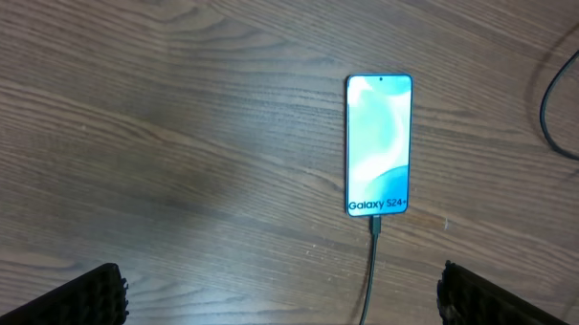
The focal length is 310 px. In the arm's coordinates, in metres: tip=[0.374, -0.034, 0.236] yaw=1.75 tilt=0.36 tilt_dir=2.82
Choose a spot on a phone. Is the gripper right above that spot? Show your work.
Phone: pixel (380, 92)
Where the gripper would land: (231, 171)
Offset right in the image ~ 0.159 m
Offset up in the image ~ 0.086 m
Image right, in the arm's axes = (cos(yaw), sin(yaw)) = (cos(1.75), sin(1.75)) = (-0.178, 0.984)
Image up, in the arm's axes = (-sin(yaw), cos(yaw)) = (-0.984, -0.178)
Move = offset right * image right + offset up * image up = 0.159 * (-0.178, 0.984) + 0.086 * (-0.984, -0.178) = (-0.113, 0.141) m
New position = tip + move = (0.374, -0.034) + (-0.113, 0.141) = (0.261, 0.107) m
Length of the move = sqrt((-0.113)**2 + 0.141**2) = 0.181 m
Lined up (within 0.02 m)? 0.181 >= 0.02, so no
